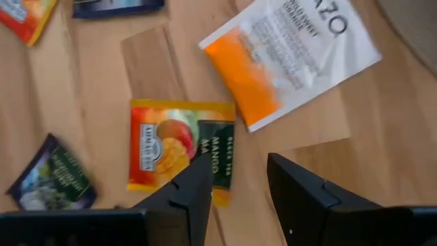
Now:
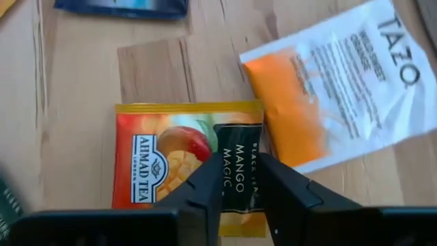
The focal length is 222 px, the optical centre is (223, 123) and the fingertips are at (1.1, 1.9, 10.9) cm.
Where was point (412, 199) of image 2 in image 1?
[357, 129]
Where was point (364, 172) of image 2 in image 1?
[313, 114]
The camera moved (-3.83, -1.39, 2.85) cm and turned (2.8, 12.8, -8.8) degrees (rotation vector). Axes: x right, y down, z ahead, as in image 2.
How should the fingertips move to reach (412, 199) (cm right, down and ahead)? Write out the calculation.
Match in image 1: (357, 129)
Lens distortion: small
Without the rotation = (357, 129) rotated by (-2.8, -12.8, 8.8) degrees = (294, 154)
Parallax in x = 294 - 412 = -118 px
Pixels from centre = 294 - 223 = 71 px
Depth = (focal length * move right - pixels from centre * move ahead) / parallax = (222 * (-3.83) - 71 * 2.85) / (-118) = (-850.26 - 202.35) / (-118) = -1052.61 / (-118) = 8.9 cm
Right of the camera = (x - centre x) * depth / focal length = (412 - 223) * 8.9 / 222 = 7.6 cm
Down from the camera = (y - centre y) * depth / focal length = (199 - 123) * 8.9 / 222 = 3.0 cm
From the fingertips = (right, down, depth) - fingertips = (7.6, 3.0, 8.9) - (1.1, 1.9, 10.9) = (6.5, 1.1, -2.0) cm
If I closed now, would that point be between the fingertips? no
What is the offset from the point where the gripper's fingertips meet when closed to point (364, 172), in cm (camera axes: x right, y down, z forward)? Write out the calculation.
Match in image 1: (313, 114)
Lens distortion: small
Without the rotation = (313, 114) rotated by (-2.8, -12.8, 8.8) degrees = (259, 134)
Parallax in x = 259 - 364 = -105 px
Pixels from centre = 259 - 223 = 36 px
Depth = (focal length * move right - pixels from centre * move ahead) / parallax = (222 * (-3.83) - 36 * 2.85) / (-105) = (-850.26 - 102.6) / (-105) = -952.86 / (-105) = 9.1 cm
Right of the camera = (x - centre x) * depth / focal length = (364 - 223) * 9.1 / 222 = 5.8 cm
Down from the camera = (y - centre y) * depth / focal length = (172 - 123) * 9.1 / 222 = 2.0 cm
From the fingertips = (right, down, depth) - fingertips = (5.8, 2.0, 9.1) - (1.1, 1.9, 10.9) = (4.7, 0.1, -1.8) cm
If I closed now, would that point be between the fingertips? maybe
